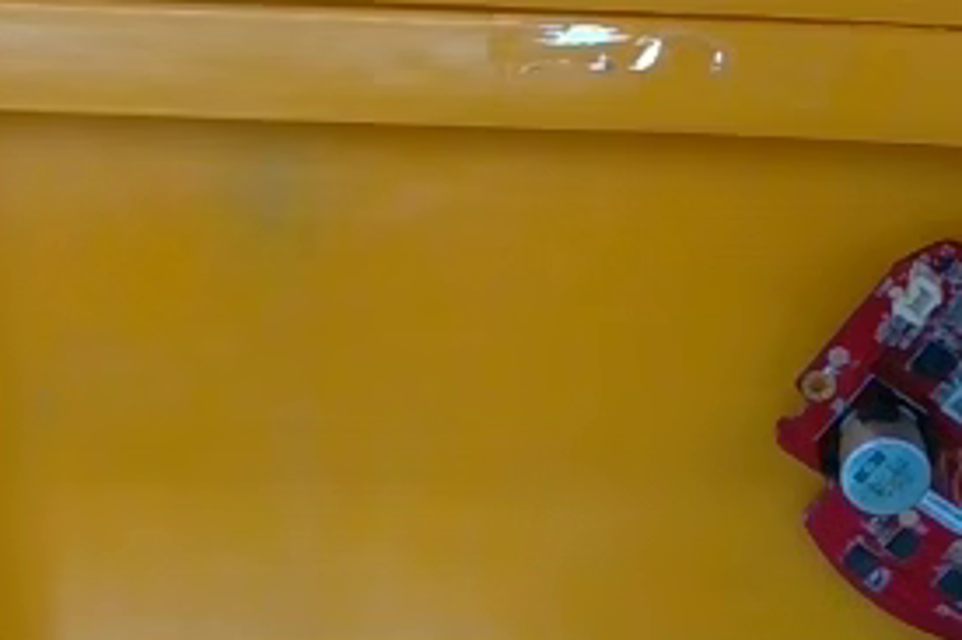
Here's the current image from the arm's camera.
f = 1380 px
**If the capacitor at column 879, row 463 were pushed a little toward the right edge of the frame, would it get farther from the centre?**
yes

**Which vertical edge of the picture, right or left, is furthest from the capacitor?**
left

